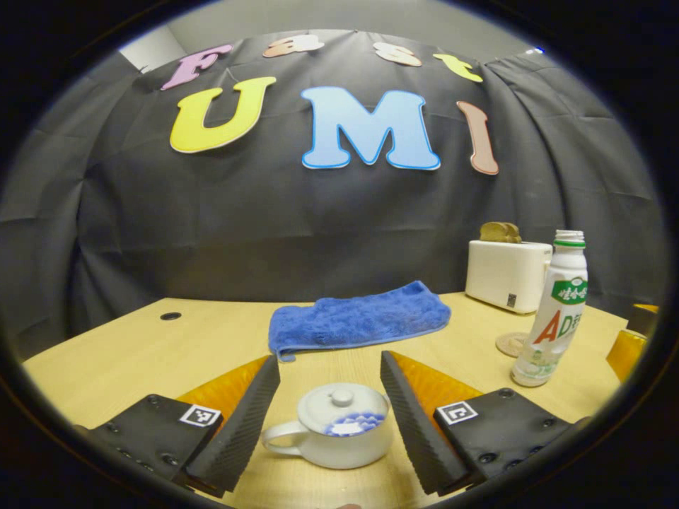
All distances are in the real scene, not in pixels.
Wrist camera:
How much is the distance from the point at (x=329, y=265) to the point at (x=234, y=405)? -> roughly 56.7 cm
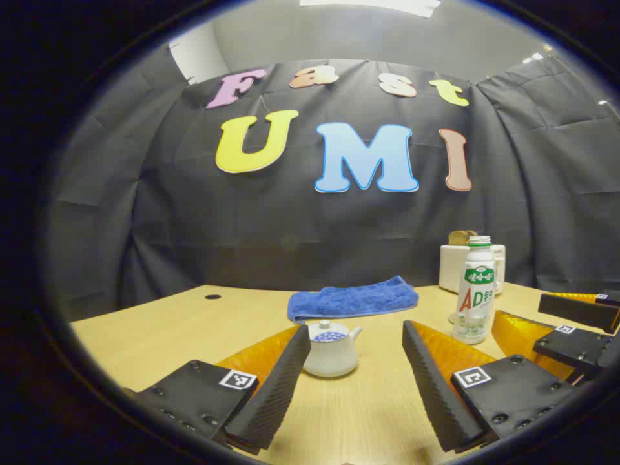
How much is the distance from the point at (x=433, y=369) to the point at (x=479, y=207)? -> roughly 83.1 cm
